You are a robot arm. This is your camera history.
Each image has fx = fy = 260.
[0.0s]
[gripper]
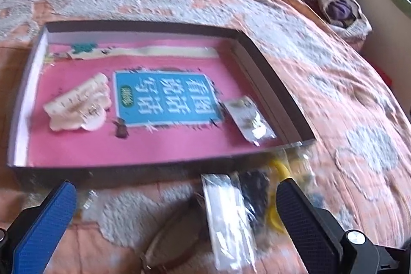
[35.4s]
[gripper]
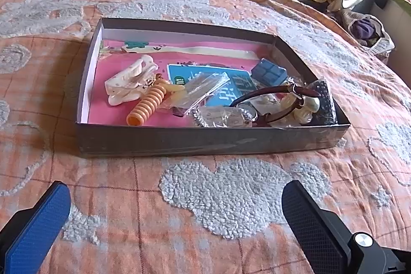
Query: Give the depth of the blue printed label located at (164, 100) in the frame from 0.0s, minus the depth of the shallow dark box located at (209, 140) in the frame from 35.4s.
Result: 6.6 centimeters
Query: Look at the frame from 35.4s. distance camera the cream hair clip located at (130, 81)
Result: 27.1 centimeters
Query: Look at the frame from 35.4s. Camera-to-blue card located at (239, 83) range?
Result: 34.5 centimeters
